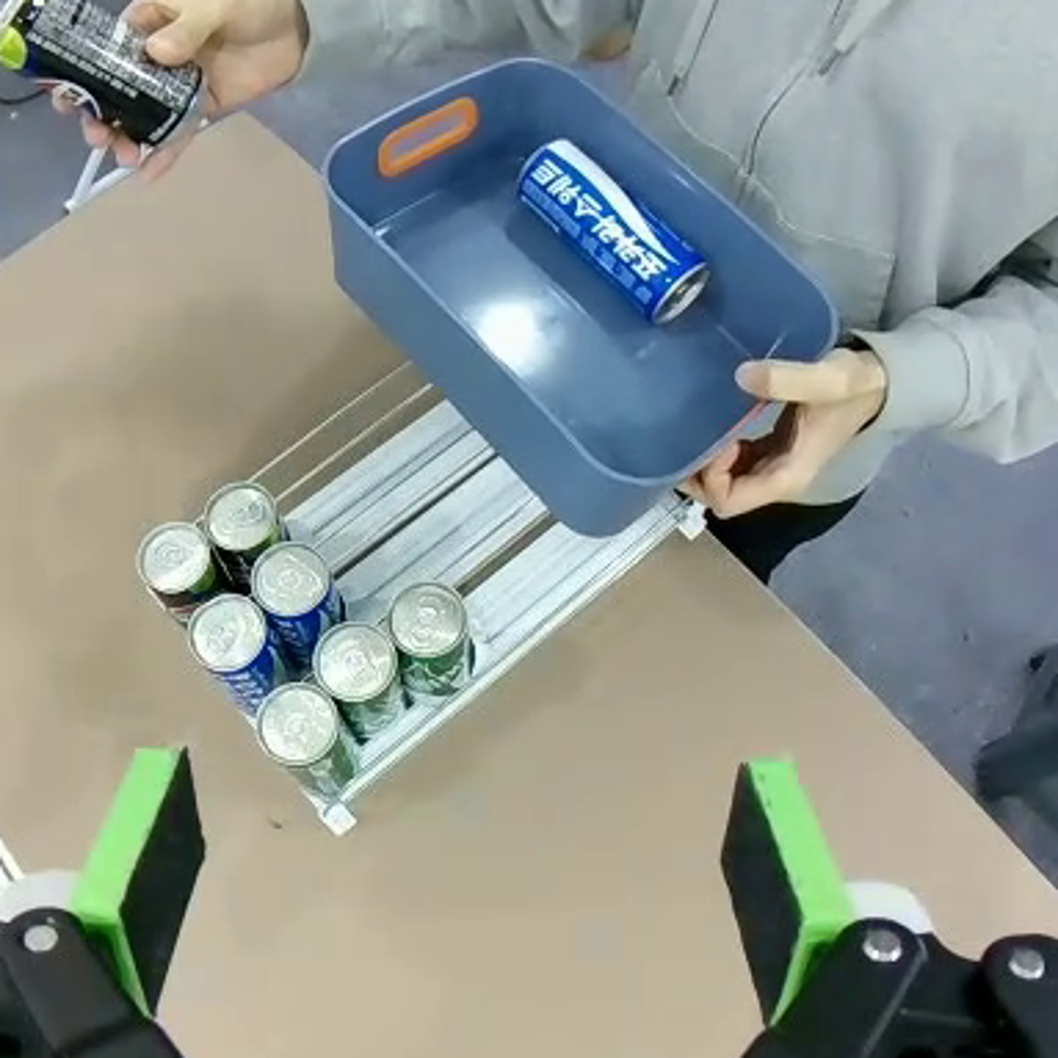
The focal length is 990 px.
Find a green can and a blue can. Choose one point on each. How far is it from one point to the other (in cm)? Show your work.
Green can: pixel (429, 620), depth ≈ 62.2 cm
Blue can: pixel (570, 191), depth ≈ 60.9 cm
Gap across the image ≈ 28.6 cm
Depth gap = 62.2 - 60.9 = 1.3 cm
Total distance = √(gap across the image² + depth gap²) = √(28.6² + 1.3²) = 28.6 cm
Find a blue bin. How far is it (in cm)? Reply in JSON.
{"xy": [600, 404], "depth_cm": 61.6}
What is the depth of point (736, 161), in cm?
62.6
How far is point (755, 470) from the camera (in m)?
0.549
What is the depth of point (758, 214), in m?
0.631
